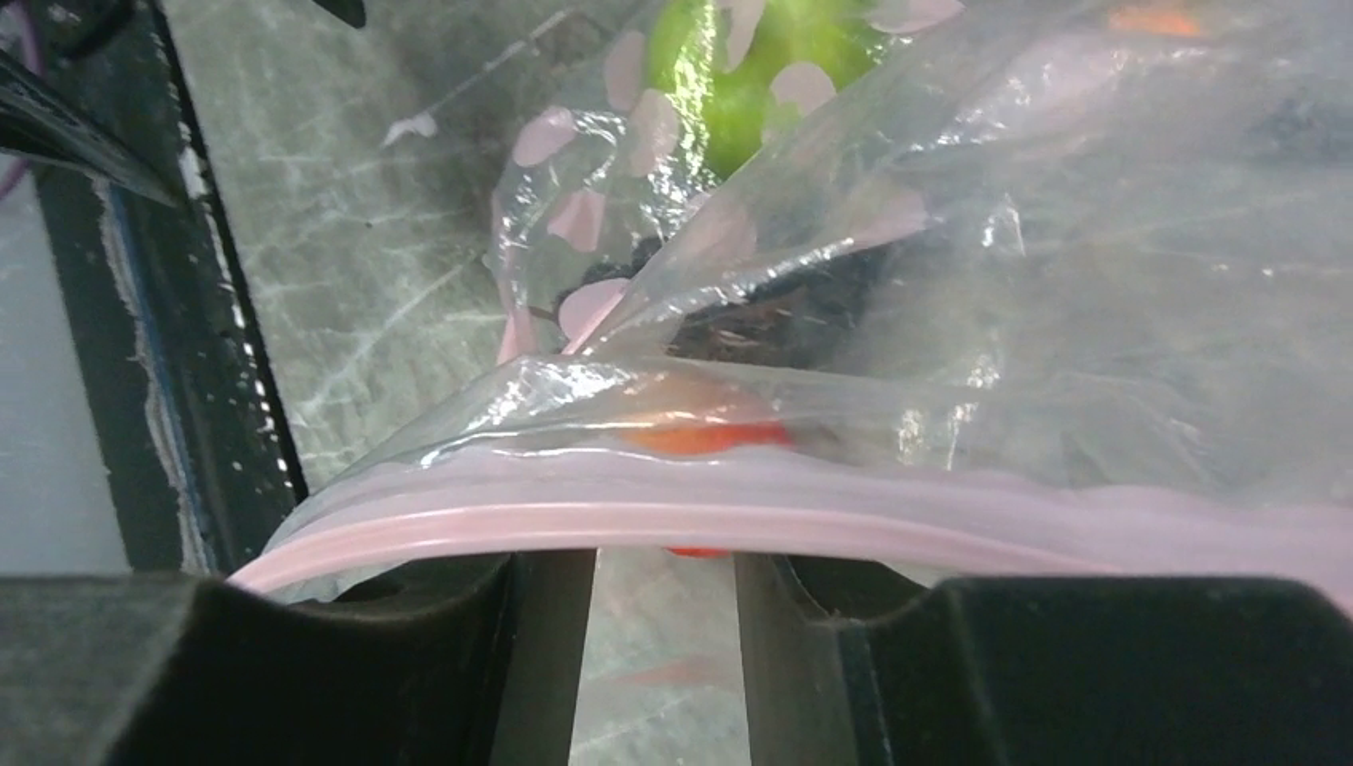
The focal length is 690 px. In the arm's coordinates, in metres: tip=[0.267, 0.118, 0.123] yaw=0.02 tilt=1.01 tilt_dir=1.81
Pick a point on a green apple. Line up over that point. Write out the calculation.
Green apple: pixel (750, 66)
Going straight down, the gripper lands at: (774, 461)
Error right in the picture: about 0.008 m (as if seen from straight overhead; perspective puts the point's pixel left of the landing spot)
Error up in the picture: about 0.115 m
Picture right, in the arm's axes = (cos(yaw), sin(yaw)) = (cos(0.02), sin(0.02)) = (1.000, 0.020)
Picture up, in the arm's axes = (-sin(yaw), cos(yaw)) = (-0.020, 1.000)
Move = error right * picture right + error up * picture up = 0.008 * (1.000, 0.020) + 0.115 * (-0.020, 1.000) = (0.006, 0.115) m
Goal = tip + move = (0.267, 0.118) + (0.006, 0.115) = (0.273, 0.233) m
Length of the move = sqrt(0.006^2 + 0.115^2) = 0.115 m
Already lined up (within 0.02 m)? 0.115 >= 0.02, so no
